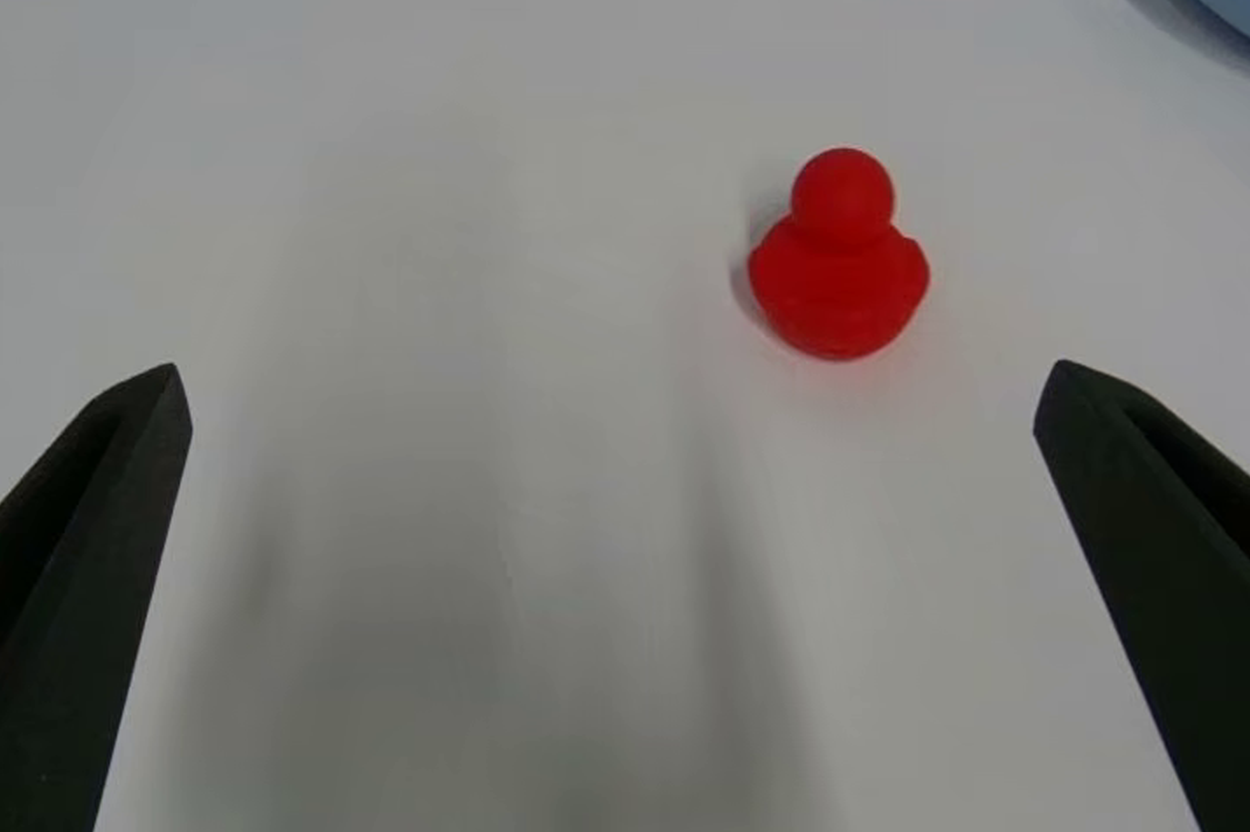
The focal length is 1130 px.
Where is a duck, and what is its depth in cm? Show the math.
Location: (838, 261)
Edges: (791, 347), (891, 187)
Span in the image = √((891 − 791)² + (347 − 187)²) = 189 px
Actual span ≈ 4.7 cm
Distance from the camera = focal length × actual span ÷ span in the image = 1130 × 4.7 ÷ 189 = 28.1 cm
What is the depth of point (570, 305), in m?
0.314
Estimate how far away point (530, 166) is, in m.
0.351
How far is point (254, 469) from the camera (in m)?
0.286
